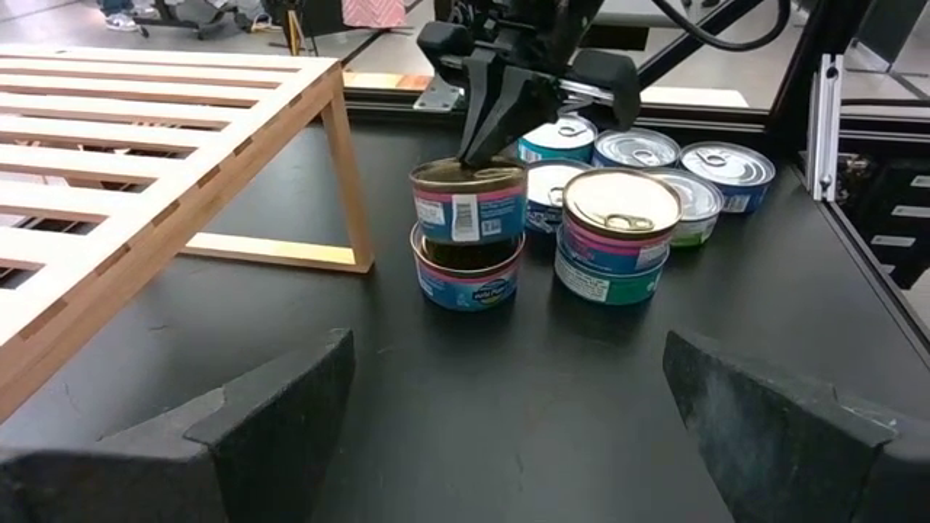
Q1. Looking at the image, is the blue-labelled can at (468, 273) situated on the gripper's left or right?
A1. left

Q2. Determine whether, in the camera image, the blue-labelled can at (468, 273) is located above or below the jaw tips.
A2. above

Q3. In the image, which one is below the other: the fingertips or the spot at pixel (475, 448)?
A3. the spot at pixel (475, 448)

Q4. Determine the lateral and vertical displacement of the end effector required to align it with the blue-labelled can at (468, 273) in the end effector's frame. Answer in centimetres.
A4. 1.1 to the left, then 6.4 down

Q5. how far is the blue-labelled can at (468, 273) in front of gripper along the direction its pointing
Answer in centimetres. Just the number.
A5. 21.6

